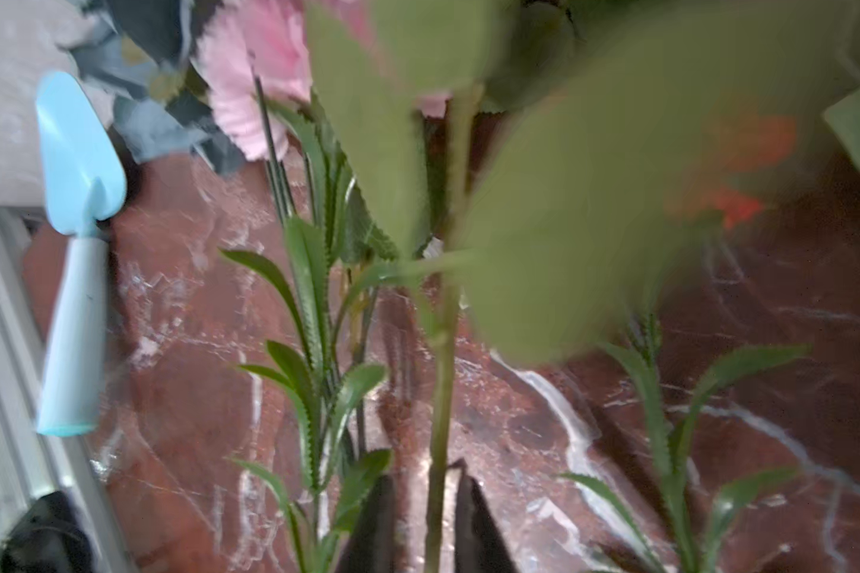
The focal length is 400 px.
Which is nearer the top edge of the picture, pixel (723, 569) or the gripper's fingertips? the gripper's fingertips
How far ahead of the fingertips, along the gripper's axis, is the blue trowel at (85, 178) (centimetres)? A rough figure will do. about 18 centimetres
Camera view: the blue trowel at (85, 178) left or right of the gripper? left
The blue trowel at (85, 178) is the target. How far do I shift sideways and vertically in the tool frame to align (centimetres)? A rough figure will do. left 21 centimetres, then up 2 centimetres
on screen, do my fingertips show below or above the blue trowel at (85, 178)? below
